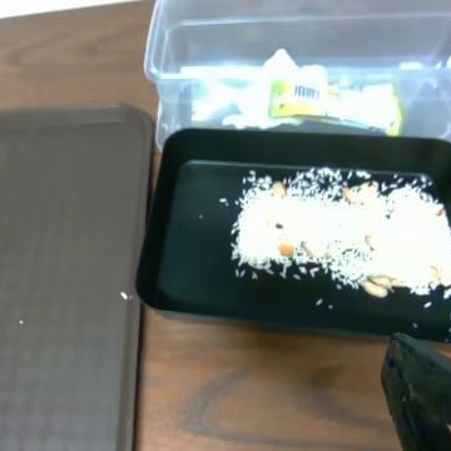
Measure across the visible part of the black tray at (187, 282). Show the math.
Real size ≈ 17.6 cm
Edges: (320, 328), (339, 135)
Size in pixels = √((339 - 320)² + (328 - 135)²) = 194 px
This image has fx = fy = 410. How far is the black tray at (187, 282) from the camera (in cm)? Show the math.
Depth = focal length · real size / size in pixels = 410 · 17.6 / 194 = 37.2 cm
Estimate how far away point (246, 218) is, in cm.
38.1
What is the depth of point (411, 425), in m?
0.082
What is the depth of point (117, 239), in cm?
38.9
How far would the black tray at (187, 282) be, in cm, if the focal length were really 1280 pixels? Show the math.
Depth = focal length · real size / size in pixels = 1280 · 17.6 / 194 = 116.1 cm
